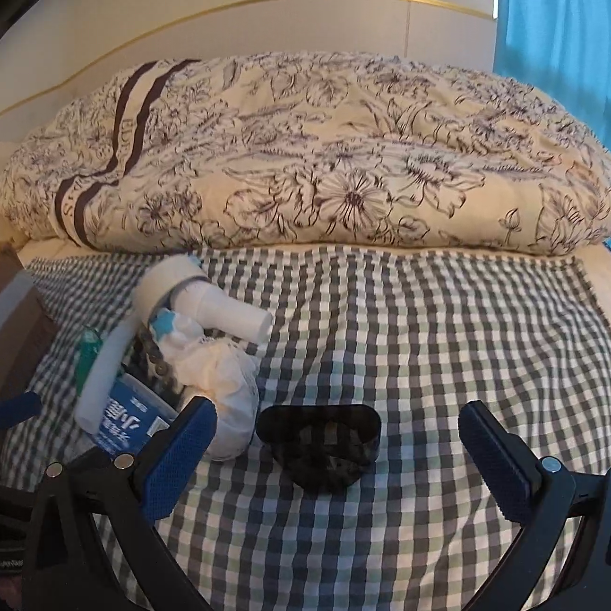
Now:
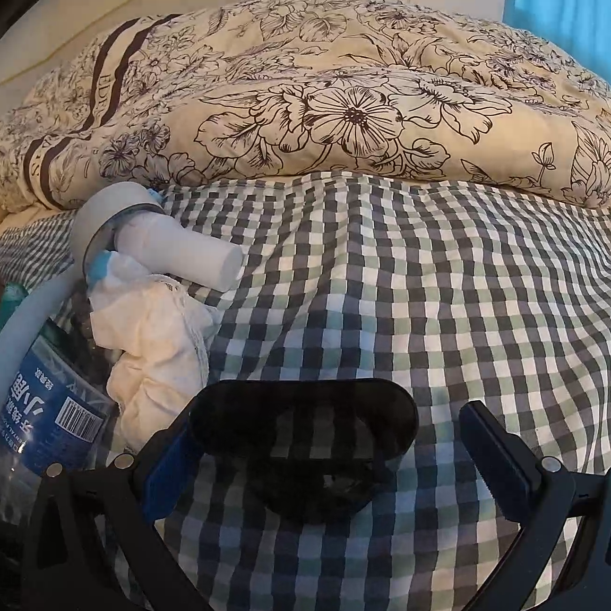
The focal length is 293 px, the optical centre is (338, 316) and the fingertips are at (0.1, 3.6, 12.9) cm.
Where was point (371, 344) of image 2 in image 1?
[361, 383]
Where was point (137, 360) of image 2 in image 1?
[206, 392]
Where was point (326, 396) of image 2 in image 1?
[333, 415]
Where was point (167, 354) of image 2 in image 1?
[233, 389]
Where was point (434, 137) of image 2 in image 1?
[417, 214]
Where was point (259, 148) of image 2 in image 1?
[277, 222]
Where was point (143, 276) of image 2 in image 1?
[202, 333]
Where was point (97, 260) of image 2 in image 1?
[159, 316]
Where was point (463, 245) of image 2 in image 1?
[431, 311]
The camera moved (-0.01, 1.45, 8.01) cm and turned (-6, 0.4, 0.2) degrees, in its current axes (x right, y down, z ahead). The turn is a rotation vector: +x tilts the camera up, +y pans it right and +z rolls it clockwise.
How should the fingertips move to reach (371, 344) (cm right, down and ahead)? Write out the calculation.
Match in image 1: (361, 383)
Lens distortion: small
Corrected for the turn = (361, 383) rotated by (6, -0.4, -0.2) degrees = (359, 351)
Shift in x = 359 − 371 = -12 px
Pixels from centre = 359 − 338 = 21 px
Depth = (focal length × move right − pixels from centre × move ahead) / shift = (293 × (-0.01) − 21 × 8.01) / (-12) = (-2.93 − 168.21) / (-12) = -171.14 / (-12) = 14.3 cm
Right of the camera = (x − centre x) × depth / focal length = (371 − 338) × 14.3 / 293 = 1.6 cm
Down from the camera = (y − centre y) × depth / focal length = (344 − 316) × 14.3 / 293 = 1.4 cm
Offset = (right, down, depth) − fingertips = (1.6, 1.4, 14.3) − (0.1, 3.6, 12.9) = (1.5, -2.2, 1.4) cm
If I closed now, would that point be between the fingertips? no
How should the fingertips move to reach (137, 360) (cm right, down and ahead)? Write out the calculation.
Match in image 1: (206, 392)
Lens distortion: too large to triangulate
Depth by eye ≈ 11.1 cm
Right of the camera ≈ -9.3 cm
Down from the camera ≈ 2.1 cm
Offset = (right, down, depth) − fingertips = (-9.3, 2.1, 11.1) − (0.1, 3.6, 12.9) = (-9.4, -1.5, -1.8) cm
If I closed now, would that point be between the fingertips? no
